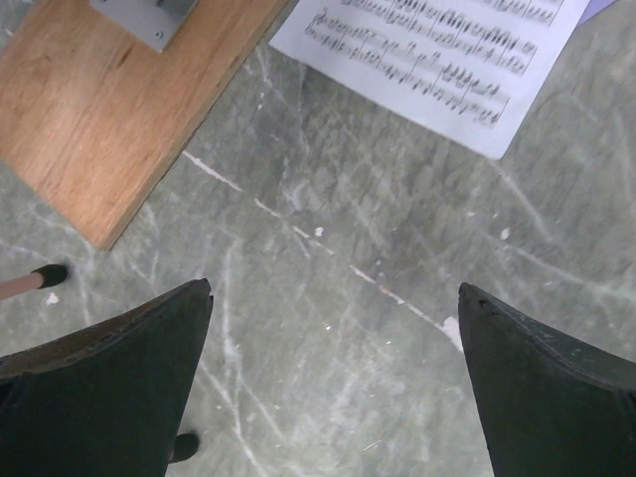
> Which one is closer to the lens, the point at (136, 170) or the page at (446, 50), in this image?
The page at (446, 50) is nearer.
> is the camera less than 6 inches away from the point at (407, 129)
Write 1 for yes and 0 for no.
0
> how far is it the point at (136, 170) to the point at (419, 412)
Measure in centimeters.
approx 30.8 centimeters
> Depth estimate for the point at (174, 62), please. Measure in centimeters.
Close to 38.7 centimeters.
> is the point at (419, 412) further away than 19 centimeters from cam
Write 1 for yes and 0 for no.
1
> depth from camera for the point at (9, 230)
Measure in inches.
The point at (9, 230) sits about 17.0 inches away.
